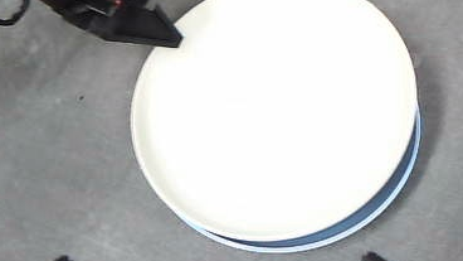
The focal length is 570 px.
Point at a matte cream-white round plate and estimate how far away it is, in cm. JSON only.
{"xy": [272, 125], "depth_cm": 41.4}
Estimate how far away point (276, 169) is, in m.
0.40
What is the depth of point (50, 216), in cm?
43.8
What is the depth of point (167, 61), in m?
0.44
